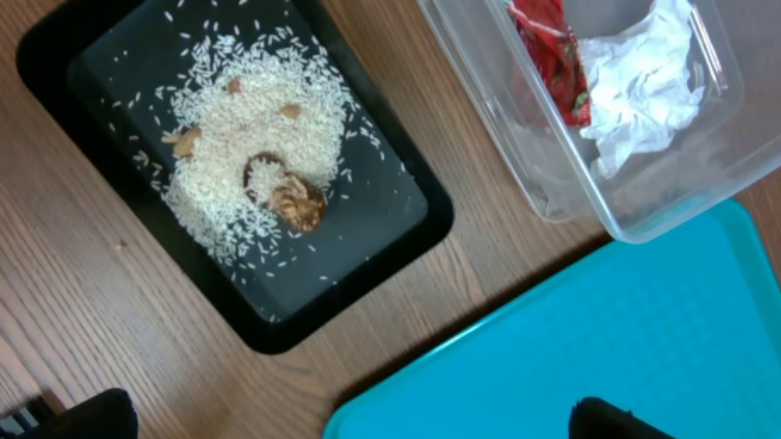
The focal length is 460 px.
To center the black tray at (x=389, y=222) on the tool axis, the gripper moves 3 cm right and 7 cm down.
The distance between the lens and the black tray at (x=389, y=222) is 37 cm.
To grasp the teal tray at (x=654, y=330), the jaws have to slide right.
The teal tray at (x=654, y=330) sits 41 cm from the camera.
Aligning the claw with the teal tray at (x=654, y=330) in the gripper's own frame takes 27 cm right and 17 cm down.
